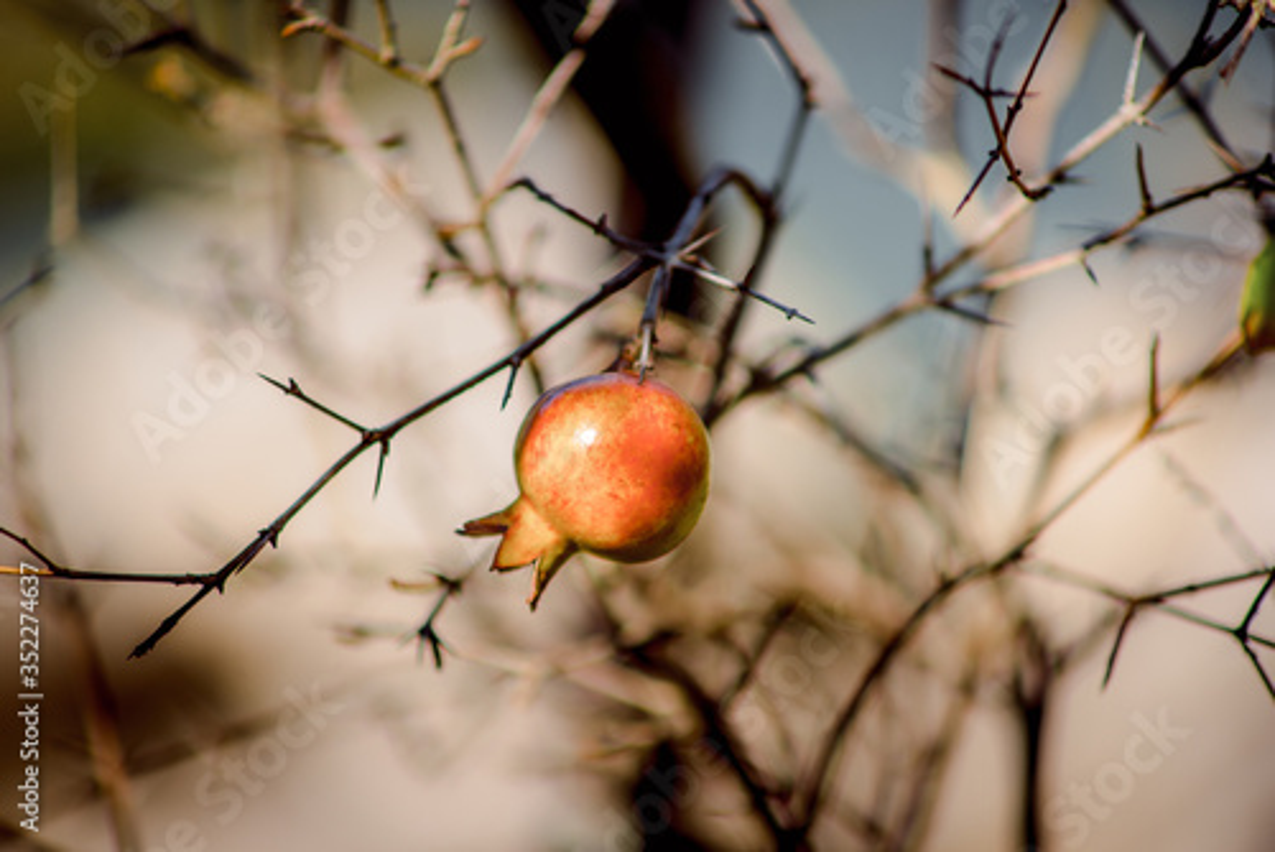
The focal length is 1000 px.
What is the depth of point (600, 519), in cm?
22.4
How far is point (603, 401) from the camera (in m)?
0.22
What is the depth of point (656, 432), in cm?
22.2
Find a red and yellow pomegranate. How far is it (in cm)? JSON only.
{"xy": [600, 475], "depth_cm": 22.2}
